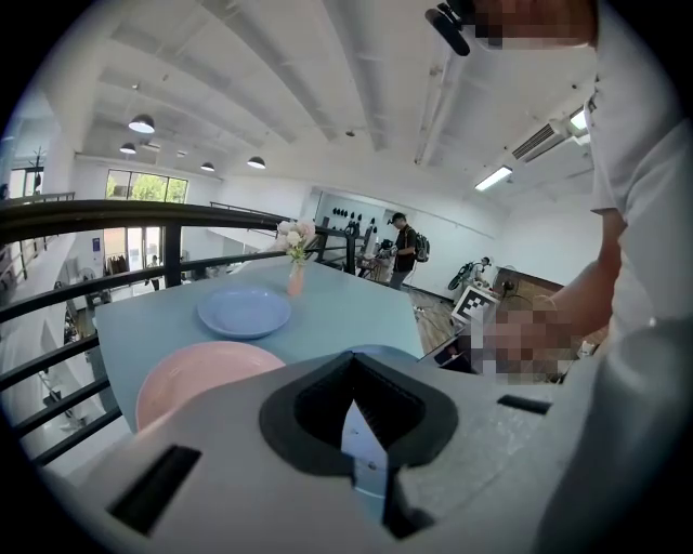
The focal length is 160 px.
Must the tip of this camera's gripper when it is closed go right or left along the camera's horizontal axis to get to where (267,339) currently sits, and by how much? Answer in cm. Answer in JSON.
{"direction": "left", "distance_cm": 20.6}

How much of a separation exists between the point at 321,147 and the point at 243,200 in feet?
11.212

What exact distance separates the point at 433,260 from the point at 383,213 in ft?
7.114

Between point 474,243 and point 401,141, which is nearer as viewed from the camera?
point 401,141

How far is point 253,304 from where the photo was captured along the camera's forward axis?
453 mm

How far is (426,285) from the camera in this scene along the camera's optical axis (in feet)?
14.635

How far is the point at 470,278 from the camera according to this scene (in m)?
3.975

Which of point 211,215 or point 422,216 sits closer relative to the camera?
point 211,215

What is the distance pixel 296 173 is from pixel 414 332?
5.613 m

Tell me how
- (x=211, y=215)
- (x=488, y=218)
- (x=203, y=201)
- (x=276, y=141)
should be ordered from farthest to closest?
(x=203, y=201)
(x=276, y=141)
(x=488, y=218)
(x=211, y=215)

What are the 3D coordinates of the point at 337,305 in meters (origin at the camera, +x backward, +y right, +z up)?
(-0.651, -0.048, -0.130)

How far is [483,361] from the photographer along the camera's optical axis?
0.218 m

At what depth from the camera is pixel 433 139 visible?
251.1 cm

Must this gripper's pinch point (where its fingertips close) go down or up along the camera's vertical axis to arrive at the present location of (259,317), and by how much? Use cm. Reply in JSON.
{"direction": "down", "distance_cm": 6.9}

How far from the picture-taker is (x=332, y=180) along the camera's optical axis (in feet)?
14.556

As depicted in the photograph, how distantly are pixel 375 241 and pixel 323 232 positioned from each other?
4019 mm

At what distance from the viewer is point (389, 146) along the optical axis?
12.072ft

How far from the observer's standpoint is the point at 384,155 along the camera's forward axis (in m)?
3.967

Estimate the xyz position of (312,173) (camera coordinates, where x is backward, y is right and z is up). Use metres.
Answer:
(-4.504, -1.128, 3.086)

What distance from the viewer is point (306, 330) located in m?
0.441

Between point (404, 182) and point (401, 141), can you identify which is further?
point (404, 182)

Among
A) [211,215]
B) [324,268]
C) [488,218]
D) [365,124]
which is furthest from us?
[488,218]

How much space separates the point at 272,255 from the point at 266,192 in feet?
17.330

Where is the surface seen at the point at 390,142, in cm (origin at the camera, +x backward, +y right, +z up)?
(-348.5, 106.6, 340.8)

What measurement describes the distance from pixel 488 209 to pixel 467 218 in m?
0.761

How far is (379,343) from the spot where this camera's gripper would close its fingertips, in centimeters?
40.6

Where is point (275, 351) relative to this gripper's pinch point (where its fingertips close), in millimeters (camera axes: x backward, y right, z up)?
(-223, -175, -123)
